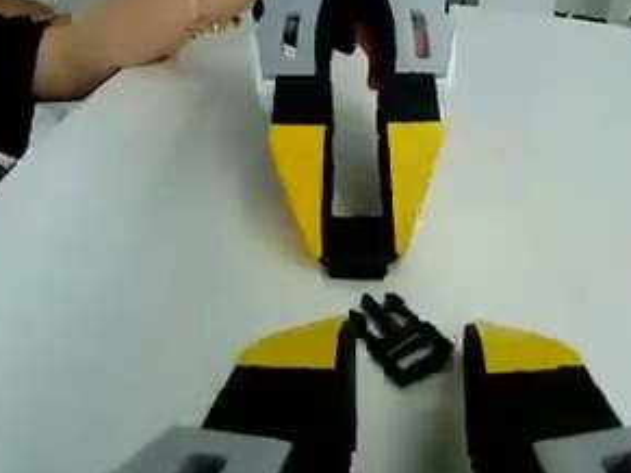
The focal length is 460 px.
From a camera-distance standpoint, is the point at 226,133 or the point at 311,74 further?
the point at 226,133

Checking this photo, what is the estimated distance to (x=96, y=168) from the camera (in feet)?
0.790

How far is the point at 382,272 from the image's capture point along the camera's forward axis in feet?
0.577

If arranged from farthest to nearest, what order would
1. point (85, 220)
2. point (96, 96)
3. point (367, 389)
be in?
point (96, 96)
point (85, 220)
point (367, 389)

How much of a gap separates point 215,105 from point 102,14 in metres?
0.138

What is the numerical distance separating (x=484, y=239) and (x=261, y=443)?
14.6 cm

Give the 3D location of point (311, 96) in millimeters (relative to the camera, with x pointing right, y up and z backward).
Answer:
(-3, 56, -180)

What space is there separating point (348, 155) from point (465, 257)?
9.3 centimetres

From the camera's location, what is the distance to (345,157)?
24.5 cm

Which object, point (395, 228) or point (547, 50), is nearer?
point (395, 228)

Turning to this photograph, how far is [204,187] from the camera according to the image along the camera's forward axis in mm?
235

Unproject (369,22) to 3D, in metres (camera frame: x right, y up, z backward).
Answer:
(0.023, 0.099, -0.195)

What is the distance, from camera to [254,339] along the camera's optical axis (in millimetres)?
167

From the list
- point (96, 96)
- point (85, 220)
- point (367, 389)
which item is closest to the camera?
point (367, 389)

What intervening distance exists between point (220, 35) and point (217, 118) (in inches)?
7.96

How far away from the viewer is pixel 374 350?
0.500ft

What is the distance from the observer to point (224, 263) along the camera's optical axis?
0.645 feet

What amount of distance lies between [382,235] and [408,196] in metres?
0.019

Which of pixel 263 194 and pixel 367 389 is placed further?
pixel 263 194

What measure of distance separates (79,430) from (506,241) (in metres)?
0.184

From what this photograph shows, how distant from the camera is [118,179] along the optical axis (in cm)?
23.5

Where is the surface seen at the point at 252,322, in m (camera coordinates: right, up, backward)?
(-0.025, -0.033, -0.173)

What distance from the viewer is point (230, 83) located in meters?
0.345
